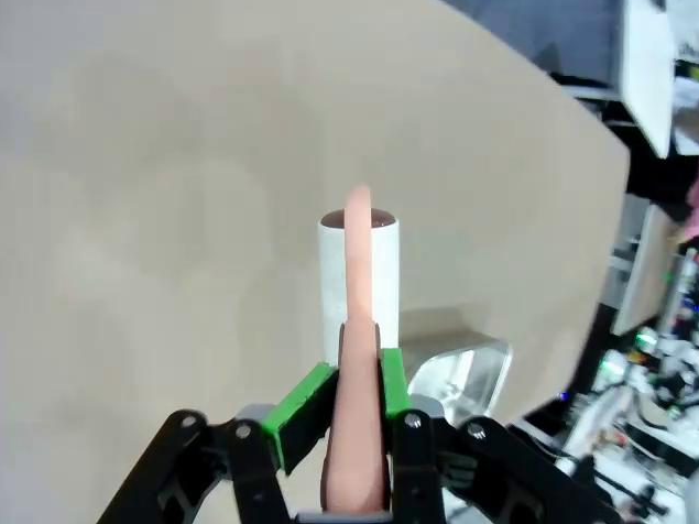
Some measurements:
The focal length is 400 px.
which is nearer, pixel [619, 96] or pixel [149, 210]
pixel [149, 210]

which is nearer, pixel [254, 26] or pixel [112, 51]
pixel [112, 51]

which is nearer, pixel [316, 104] or pixel [686, 305]
pixel [316, 104]

